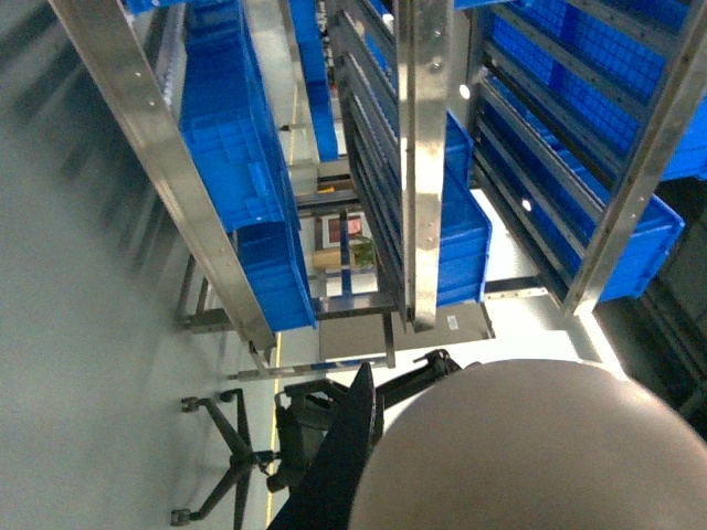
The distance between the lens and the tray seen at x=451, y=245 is 129.5cm.
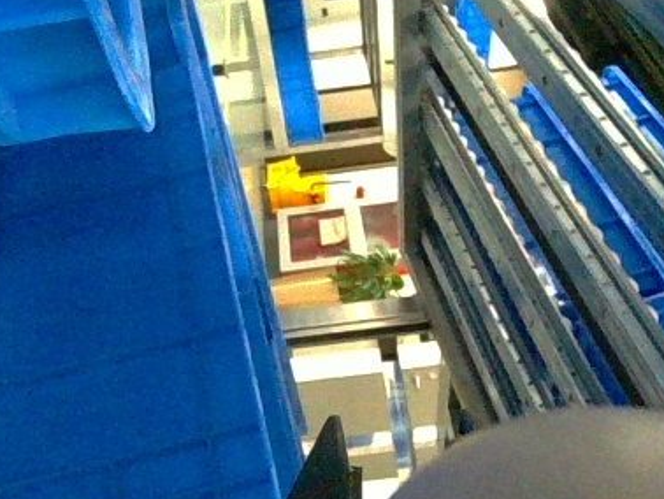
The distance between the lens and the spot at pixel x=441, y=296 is 126.4cm.
